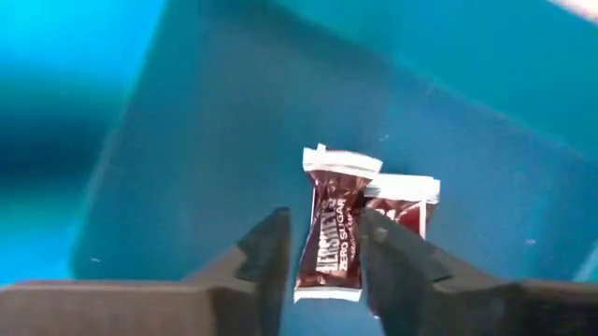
How far into the scene is the dark brown mini bar at [329, 229], counting from the camera? [inches] Reply in plain English.
It's 4.8 in away.

What distance is pixel [336, 286] from the camera at? [inches] Reply in plain English.
Roughly 4.8 in from the viewpoint.

Which is closest to the camera between pixel [262, 259] and pixel [199, 247]? Reply in plain English.
Pixel [262, 259], by the look of it.

Find the depth of pixel [470, 133]. [inches] Reply in plain English.
Around 5.6 in.

distance camera pixel [131, 79]
[inches] Reply in plain English.
Pixel [131, 79] sits about 5.4 in away.

